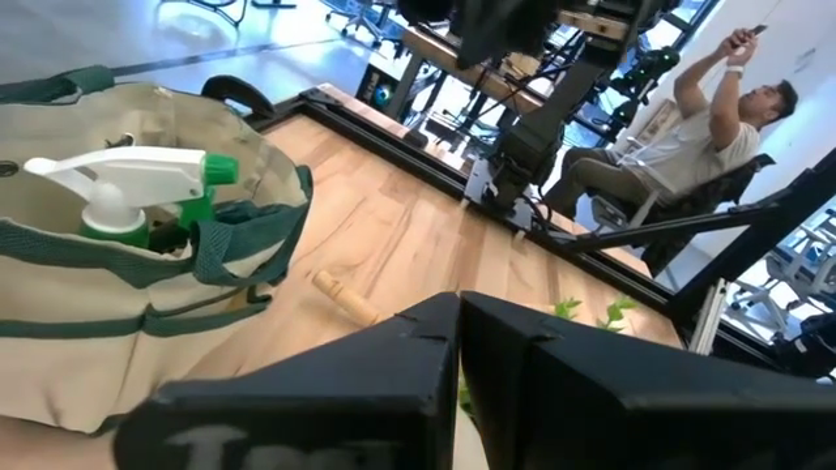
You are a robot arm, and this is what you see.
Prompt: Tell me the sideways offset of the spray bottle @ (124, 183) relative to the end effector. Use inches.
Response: Around 6.2in to the left.

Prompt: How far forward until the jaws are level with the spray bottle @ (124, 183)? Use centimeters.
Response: I'd say 10.8cm.

